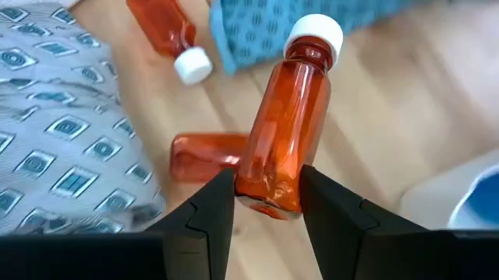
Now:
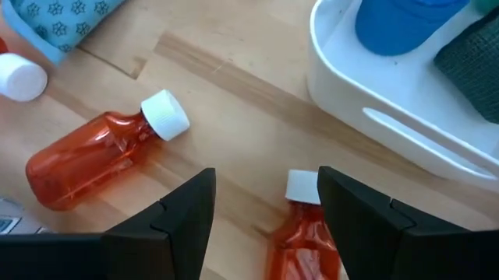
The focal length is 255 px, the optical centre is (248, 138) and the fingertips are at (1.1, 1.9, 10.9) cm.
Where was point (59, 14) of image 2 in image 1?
[251, 42]
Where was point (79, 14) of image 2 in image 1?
[265, 49]
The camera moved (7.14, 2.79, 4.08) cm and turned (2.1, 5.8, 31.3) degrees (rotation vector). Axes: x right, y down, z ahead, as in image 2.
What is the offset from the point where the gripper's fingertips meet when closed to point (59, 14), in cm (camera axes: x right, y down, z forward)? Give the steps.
In image 1: (251, 42)
Lens distortion: small
With the camera's turn undone = (251, 42) rotated by (-2.1, -5.8, -31.3) degrees = (178, 70)
Parallax in x = 178 - 59 = 119 px
Pixels from centre = 178 - 248 = -70 px
Depth = (focal length * move right - pixels from centre * move ahead) / parallax = (255 * 7.14 - (-70) * 4.08) / 119 = (1820.7 - (-285.6)) / 119 = 2106.3 / 119 = 17.7 cm
Right of the camera: about -13.3 cm
Down from the camera: about -8.8 cm
Offset = (right, down, depth) - fingertips = (-13.3, -8.8, 17.7) - (1.1, 1.9, 10.9) = (-14.4, -10.7, 6.8) cm
Between the fingers? no
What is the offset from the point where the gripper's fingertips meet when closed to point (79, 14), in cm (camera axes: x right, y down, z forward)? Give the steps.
In image 1: (265, 49)
Lens distortion: small
With the camera's turn undone = (265, 49) rotated by (-2.1, -5.8, -31.3) degrees = (194, 69)
Parallax in x = 194 - 79 = 115 px
Pixels from centre = 194 - 248 = -54 px
Depth = (focal length * move right - pixels from centre * move ahead) / parallax = (255 * 7.14 - (-54) * 4.08) / 115 = (1820.7 - (-220.32)) / 115 = 2041.02 / 115 = 17.7 cm
Right of the camera: about -11.9 cm
Down from the camera: about -8.8 cm
Offset = (right, down, depth) - fingertips = (-11.9, -8.8, 17.7) - (1.1, 1.9, 10.9) = (-13.0, -10.7, 6.8) cm
Between the fingers? no
